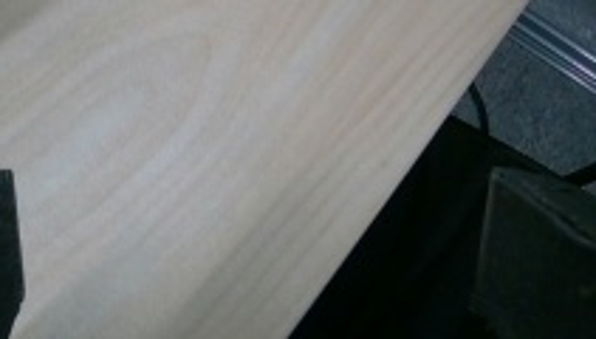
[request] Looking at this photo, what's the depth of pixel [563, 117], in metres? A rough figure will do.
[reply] Depth: 1.21 metres.
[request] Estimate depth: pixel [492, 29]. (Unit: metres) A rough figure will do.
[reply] Approximately 0.20 metres.
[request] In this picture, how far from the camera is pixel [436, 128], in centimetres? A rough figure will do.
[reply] The depth is 17 centimetres.
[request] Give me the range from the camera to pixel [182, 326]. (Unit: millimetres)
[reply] The camera is 125 millimetres from pixel [182, 326].
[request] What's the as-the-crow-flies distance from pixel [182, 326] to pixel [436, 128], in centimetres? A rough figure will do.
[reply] ~9 centimetres
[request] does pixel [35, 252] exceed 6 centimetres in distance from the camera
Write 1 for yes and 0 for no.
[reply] 1
